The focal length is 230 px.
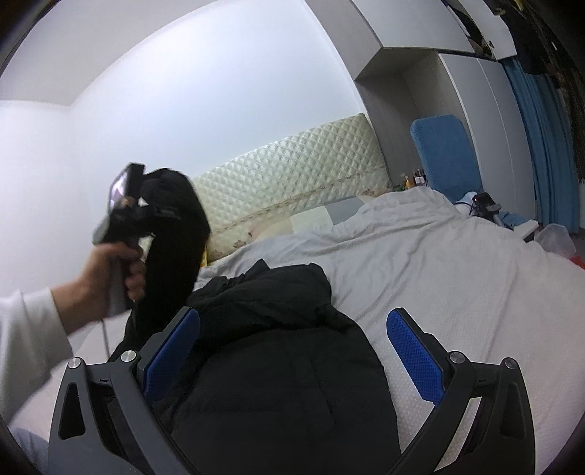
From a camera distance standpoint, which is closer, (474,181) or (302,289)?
(302,289)

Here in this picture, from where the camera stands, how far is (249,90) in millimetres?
1140

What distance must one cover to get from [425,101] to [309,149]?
2.659 ft

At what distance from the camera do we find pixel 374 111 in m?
1.10

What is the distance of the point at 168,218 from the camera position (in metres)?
0.27

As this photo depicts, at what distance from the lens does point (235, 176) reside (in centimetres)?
122.0

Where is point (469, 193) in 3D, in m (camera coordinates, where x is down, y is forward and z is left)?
(-0.235, 0.770, -0.820)

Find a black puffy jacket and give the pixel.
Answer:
(278, 365)

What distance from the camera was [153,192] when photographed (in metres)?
0.27

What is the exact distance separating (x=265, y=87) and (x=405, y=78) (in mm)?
911

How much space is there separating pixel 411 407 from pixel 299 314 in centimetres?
24.1

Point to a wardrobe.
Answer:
[475, 91]

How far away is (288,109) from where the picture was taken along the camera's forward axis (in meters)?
1.17

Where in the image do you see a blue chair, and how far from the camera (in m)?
(442, 154), 0.769 m

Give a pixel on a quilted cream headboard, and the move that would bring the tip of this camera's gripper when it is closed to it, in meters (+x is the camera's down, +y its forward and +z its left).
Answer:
[293,183], offset (-0.375, 1.076, -0.010)

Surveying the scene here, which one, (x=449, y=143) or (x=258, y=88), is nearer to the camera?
(x=449, y=143)

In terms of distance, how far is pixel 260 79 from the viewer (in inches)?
44.08

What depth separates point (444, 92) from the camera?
2.506 feet

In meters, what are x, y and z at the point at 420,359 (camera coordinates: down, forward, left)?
(0.048, 0.072, -0.054)

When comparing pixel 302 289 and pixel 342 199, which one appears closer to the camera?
pixel 302 289

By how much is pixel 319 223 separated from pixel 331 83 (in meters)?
0.96
